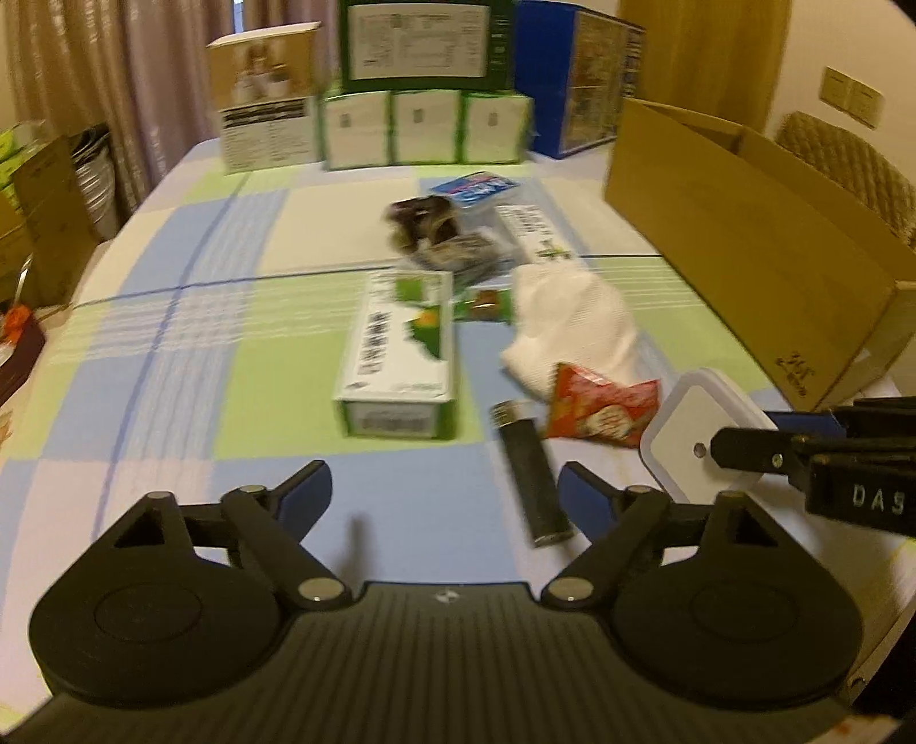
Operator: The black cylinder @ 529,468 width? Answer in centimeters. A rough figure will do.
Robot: Around 2 cm
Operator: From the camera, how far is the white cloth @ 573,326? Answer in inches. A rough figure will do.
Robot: Around 10 in
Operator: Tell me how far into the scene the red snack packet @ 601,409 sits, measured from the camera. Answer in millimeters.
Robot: Around 219 mm
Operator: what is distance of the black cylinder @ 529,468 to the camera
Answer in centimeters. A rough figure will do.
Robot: Around 21 cm
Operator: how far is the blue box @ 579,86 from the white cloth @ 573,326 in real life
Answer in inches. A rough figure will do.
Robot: Around 17 in
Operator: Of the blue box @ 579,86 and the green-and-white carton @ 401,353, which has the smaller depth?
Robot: The green-and-white carton
